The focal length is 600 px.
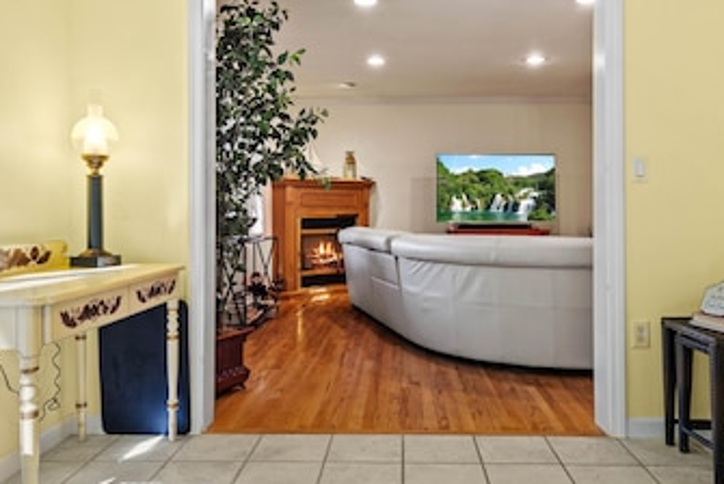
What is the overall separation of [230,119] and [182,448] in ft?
5.23

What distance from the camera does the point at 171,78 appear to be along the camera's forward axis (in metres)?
2.68

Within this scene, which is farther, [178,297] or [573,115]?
[573,115]

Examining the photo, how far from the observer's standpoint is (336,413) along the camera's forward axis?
3.00 m

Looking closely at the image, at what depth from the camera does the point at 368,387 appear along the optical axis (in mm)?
3422

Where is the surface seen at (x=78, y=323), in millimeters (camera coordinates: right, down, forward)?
(-849, 238, 1861)

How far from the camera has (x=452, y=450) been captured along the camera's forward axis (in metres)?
2.54

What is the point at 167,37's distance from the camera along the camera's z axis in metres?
2.67

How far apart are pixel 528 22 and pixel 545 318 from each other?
230 cm

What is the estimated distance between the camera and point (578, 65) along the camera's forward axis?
19.0 ft

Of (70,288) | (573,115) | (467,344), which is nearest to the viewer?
(70,288)

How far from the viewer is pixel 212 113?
9.03ft

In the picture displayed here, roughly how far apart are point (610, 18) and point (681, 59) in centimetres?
36

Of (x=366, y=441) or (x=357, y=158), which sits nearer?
(x=366, y=441)

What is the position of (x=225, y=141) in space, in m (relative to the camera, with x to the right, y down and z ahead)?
(-0.71, -0.54, 3.15)

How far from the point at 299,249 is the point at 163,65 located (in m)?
4.51

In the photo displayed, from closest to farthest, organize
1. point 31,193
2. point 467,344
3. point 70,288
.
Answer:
point 70,288 < point 31,193 < point 467,344

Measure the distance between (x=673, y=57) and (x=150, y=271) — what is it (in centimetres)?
240

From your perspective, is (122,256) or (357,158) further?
(357,158)

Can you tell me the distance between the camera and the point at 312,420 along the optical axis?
2.92 m

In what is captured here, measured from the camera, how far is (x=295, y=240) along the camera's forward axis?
7.07m

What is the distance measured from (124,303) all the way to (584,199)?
6466 mm

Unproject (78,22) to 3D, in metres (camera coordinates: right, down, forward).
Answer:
(-1.27, -1.00, 2.69)
